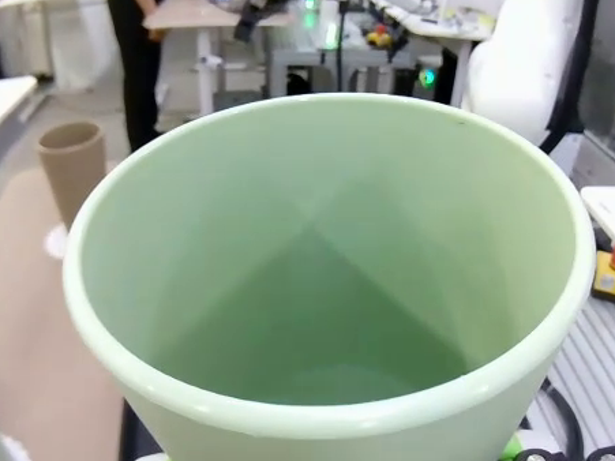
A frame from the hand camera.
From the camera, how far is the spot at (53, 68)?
324.9 centimeters

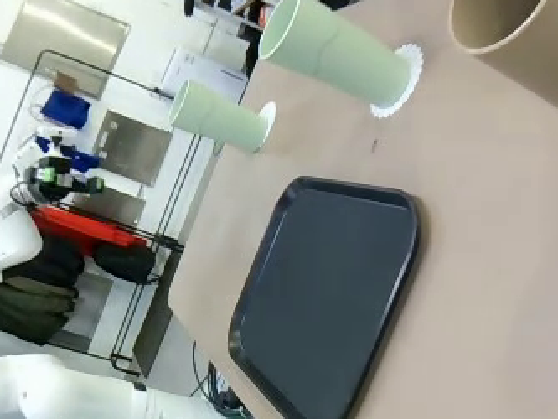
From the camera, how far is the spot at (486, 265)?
47.0 centimeters

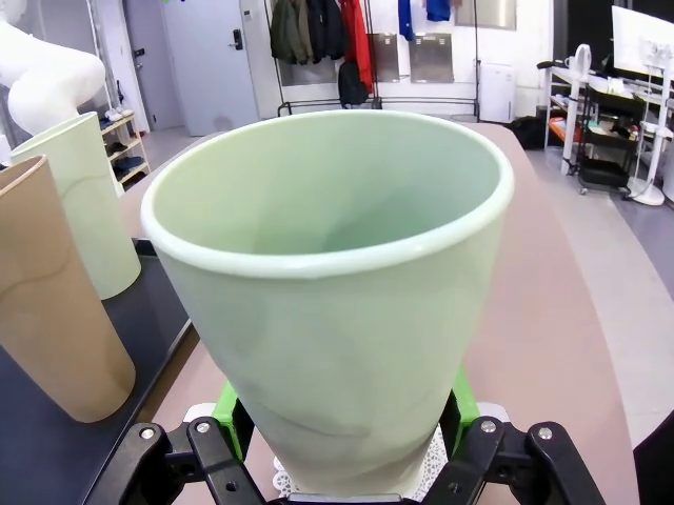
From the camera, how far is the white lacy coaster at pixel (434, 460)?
17.4 centimeters

